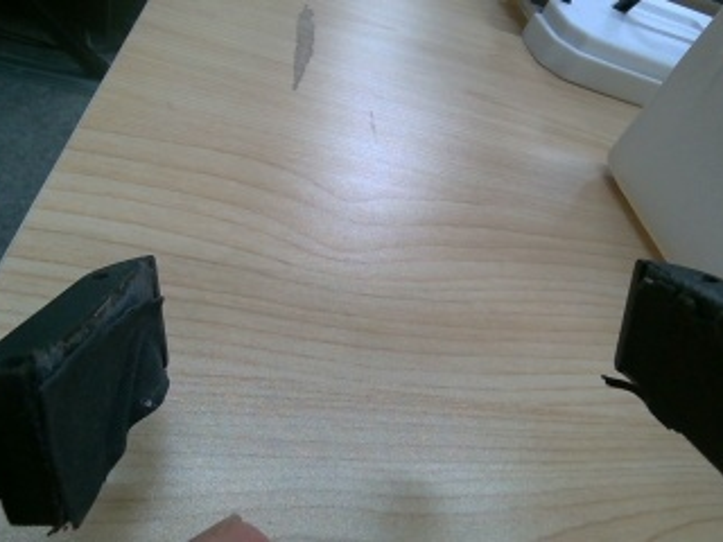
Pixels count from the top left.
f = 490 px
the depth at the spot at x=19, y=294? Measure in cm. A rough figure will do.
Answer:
The estimated depth of the spot at x=19, y=294 from the camera is 13 cm.
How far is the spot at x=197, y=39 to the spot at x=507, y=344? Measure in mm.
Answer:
distance from the spot at x=197, y=39 to the spot at x=507, y=344 is roughly 197 mm
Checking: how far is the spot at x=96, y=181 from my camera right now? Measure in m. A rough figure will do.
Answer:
The spot at x=96, y=181 has a depth from the camera of 0.16 m.
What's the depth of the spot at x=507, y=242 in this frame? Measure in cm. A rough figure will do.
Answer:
The range from the camera to the spot at x=507, y=242 is 21 cm.
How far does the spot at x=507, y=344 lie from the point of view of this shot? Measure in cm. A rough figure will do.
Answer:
From where the picture was taken, the spot at x=507, y=344 is about 17 cm away.
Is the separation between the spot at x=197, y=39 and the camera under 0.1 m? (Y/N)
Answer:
N
